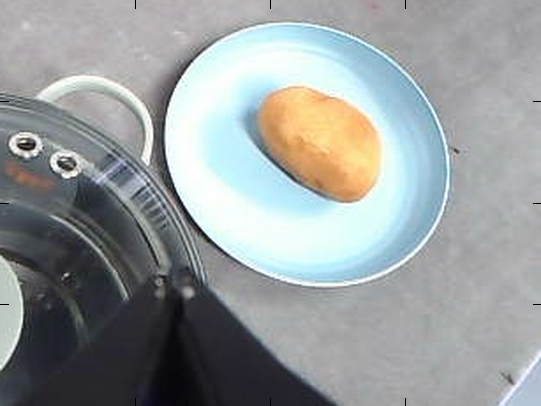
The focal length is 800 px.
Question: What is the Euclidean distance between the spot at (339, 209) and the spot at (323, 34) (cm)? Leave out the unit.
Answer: 13.5

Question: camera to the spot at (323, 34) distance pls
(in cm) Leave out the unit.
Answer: 59.9

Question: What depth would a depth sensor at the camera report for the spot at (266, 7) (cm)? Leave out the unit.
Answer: 61.6

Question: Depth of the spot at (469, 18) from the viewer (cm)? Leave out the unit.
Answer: 65.4

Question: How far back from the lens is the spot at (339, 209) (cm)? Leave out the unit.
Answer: 56.4

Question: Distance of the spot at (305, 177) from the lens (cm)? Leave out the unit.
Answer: 54.1

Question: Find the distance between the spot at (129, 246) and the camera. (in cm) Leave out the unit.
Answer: 40.7

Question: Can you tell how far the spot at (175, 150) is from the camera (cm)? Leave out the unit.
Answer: 54.4

